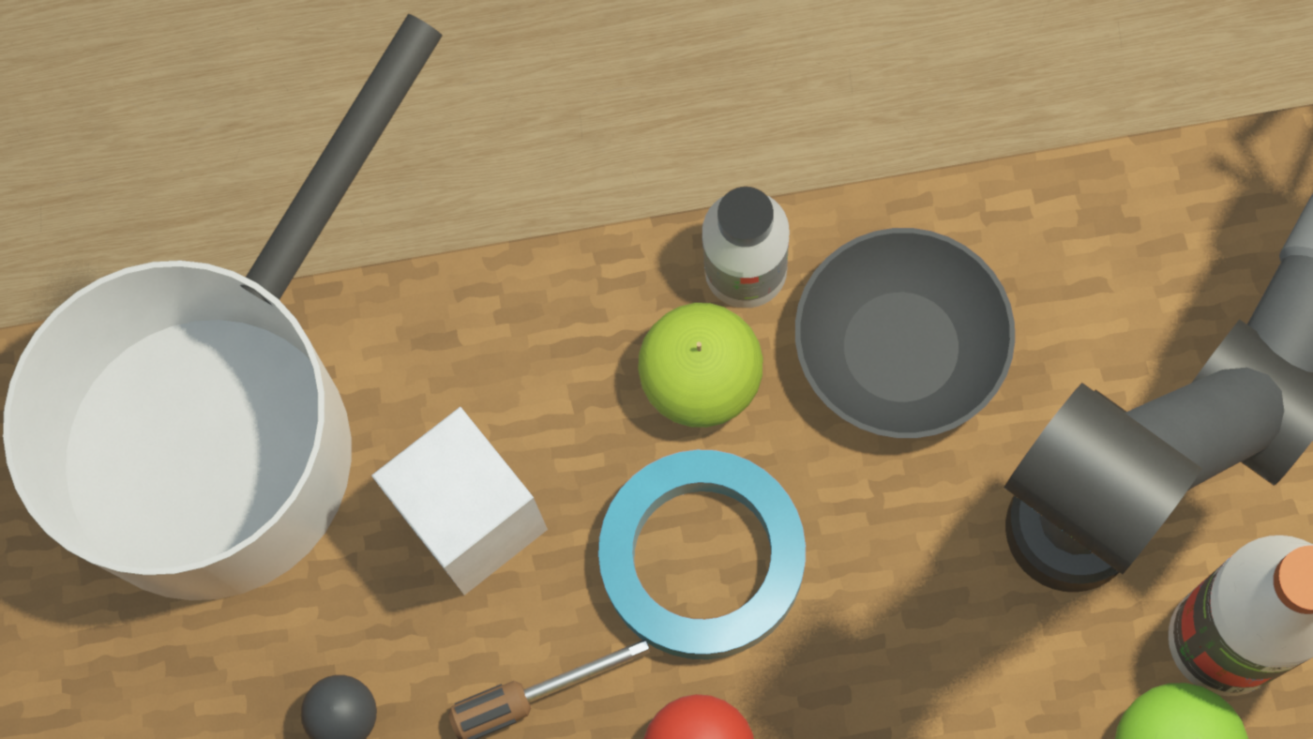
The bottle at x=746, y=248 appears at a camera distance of 46.2 inches.
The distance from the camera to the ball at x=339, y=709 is 45.6 inches.
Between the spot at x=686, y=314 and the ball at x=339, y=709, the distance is 11.1 inches.
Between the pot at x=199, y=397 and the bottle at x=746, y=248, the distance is 12.9 inches.
